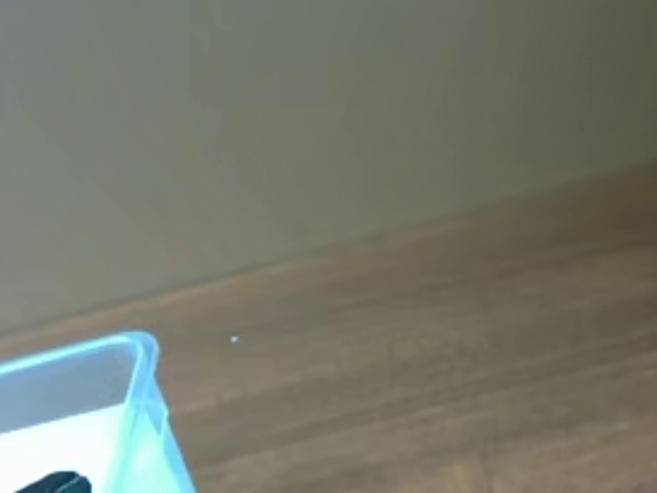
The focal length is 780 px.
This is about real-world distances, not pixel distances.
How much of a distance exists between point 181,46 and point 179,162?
0.09m

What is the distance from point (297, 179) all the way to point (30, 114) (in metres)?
0.19

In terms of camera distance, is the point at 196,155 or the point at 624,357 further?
the point at 196,155

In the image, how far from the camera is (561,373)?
411 mm

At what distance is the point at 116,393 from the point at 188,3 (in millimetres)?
291

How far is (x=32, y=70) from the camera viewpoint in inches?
22.25

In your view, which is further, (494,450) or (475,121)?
(475,121)

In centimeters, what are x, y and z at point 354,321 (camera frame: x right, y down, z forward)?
(2.0, 4.9, 52.4)

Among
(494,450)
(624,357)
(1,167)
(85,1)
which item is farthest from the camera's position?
(1,167)

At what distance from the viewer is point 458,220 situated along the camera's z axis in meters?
0.62

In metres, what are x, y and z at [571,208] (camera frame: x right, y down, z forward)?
(0.191, -0.030, 0.592)

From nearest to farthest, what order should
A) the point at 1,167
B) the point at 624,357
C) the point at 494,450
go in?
the point at 494,450
the point at 624,357
the point at 1,167

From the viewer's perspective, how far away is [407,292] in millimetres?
538

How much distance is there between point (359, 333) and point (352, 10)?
9.01 inches

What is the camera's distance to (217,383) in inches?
19.81

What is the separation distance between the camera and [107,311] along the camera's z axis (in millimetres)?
638

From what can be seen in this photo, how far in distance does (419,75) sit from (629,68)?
0.560 feet

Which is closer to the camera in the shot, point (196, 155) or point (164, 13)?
point (164, 13)

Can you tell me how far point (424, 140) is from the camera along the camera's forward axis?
23.81 inches

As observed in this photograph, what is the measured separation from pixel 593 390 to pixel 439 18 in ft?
0.99

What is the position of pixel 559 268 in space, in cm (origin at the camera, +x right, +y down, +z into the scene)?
(15.7, 1.5, 51.2)

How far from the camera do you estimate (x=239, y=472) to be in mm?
419

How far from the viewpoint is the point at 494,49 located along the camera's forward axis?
1.893 ft
